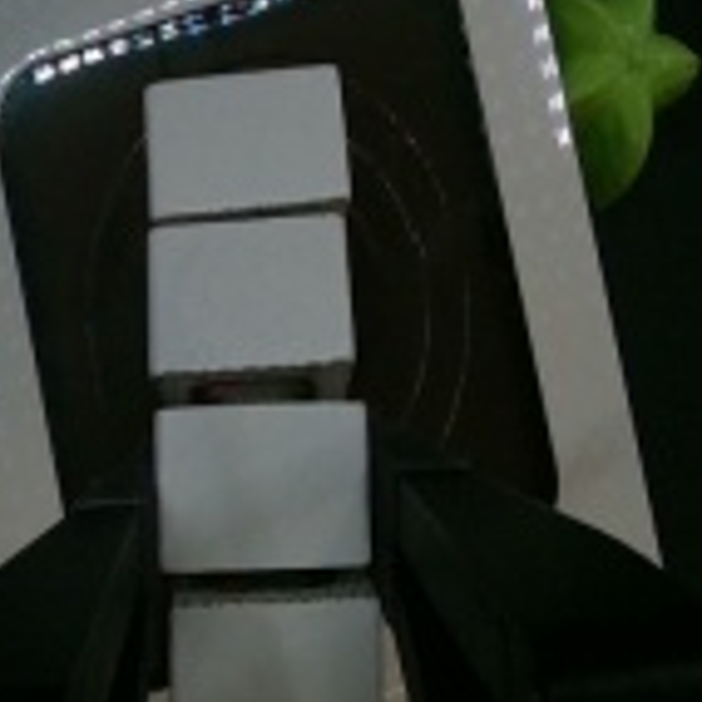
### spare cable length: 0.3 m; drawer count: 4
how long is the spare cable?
0.3 m

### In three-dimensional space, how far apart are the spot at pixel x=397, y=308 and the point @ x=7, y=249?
about 0.090 m

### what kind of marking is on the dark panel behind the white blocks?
it has thin, faint curved lines that look like parts of circles.

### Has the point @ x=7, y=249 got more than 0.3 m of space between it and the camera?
no

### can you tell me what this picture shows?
a dim, blurry view of a row of pale blocks between two dark gripper fingers, over a dark panel with a light border, with something green and leaf-like at the top right.

